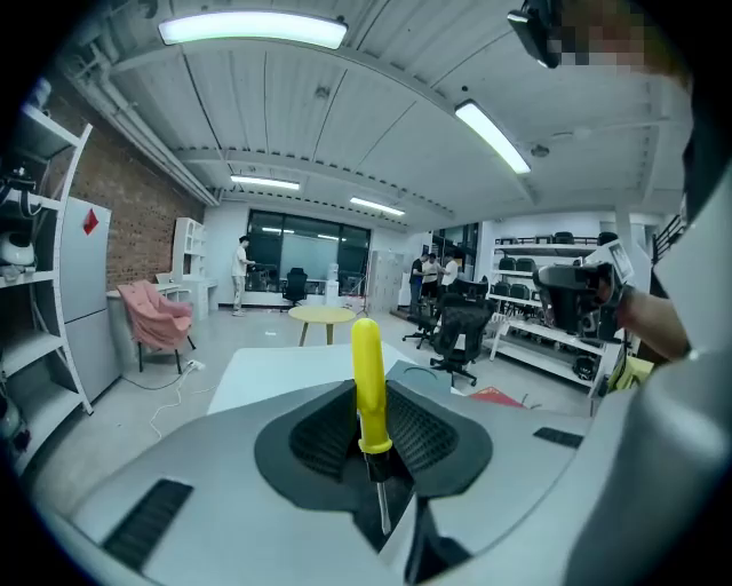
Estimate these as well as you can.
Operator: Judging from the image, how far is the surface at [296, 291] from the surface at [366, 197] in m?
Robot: The distance separating the surface at [296, 291] and the surface at [366, 197] is roughly 2.86 meters.
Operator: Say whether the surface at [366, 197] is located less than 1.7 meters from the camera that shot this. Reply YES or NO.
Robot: NO.
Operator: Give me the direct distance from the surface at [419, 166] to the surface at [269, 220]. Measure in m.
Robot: Measured point to point, the surface at [419, 166] and the surface at [269, 220] are 3.97 meters apart.
